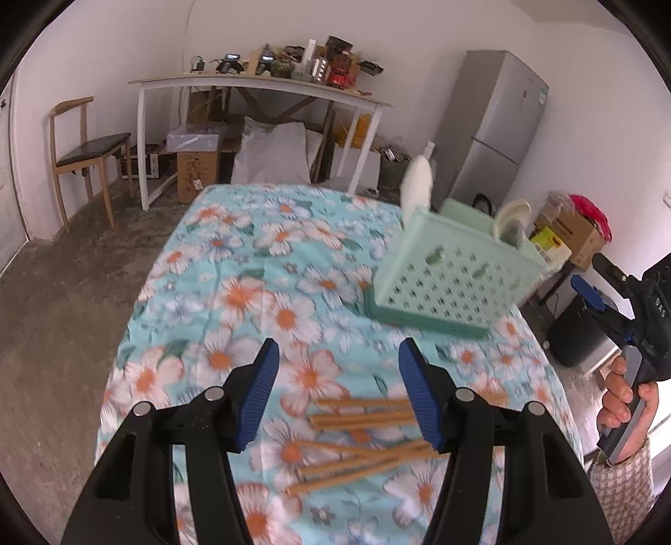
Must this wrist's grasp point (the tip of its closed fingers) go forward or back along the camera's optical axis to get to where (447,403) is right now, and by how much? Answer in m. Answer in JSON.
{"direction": "back", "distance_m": 0.059}

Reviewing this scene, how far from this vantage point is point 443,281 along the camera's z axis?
244 mm

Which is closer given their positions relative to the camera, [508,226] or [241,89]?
[508,226]

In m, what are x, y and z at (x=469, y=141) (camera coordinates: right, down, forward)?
(1.023, -1.080, 1.573)

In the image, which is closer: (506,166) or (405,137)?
(506,166)

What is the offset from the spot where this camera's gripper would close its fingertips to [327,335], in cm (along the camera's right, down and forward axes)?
(-0.7, 1.4, 10.3)

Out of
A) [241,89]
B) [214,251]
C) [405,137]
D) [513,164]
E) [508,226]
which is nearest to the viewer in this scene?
[508,226]

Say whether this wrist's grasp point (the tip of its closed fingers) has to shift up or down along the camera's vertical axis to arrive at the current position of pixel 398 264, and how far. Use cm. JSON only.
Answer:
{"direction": "up", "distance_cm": 5.2}

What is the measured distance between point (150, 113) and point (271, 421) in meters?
2.246

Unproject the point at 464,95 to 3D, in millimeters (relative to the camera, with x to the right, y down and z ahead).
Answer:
(1074, -1554, 1524)

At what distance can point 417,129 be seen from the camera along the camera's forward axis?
1.937 metres

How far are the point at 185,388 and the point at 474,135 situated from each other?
2.131 m

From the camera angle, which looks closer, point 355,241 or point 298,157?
point 355,241

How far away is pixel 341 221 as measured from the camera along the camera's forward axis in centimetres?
39.0

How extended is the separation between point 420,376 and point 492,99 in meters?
2.133

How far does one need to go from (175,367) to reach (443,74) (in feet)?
8.507

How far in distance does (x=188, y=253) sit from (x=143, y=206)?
1199 millimetres

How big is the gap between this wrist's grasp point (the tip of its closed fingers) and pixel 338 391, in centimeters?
8.7

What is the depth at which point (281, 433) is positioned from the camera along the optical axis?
16.2cm

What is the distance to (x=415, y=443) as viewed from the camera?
0.587 ft

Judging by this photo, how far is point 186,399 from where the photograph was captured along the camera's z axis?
0.154 metres

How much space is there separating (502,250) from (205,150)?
4.320 ft

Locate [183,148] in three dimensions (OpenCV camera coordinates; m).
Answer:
(-0.755, -0.668, 0.996)

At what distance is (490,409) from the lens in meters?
0.063

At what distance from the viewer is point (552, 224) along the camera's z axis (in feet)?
3.824

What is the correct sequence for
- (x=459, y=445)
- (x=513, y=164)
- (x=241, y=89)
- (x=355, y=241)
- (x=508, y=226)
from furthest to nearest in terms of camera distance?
(x=513, y=164), (x=241, y=89), (x=355, y=241), (x=508, y=226), (x=459, y=445)

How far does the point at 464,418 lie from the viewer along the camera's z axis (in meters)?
0.063
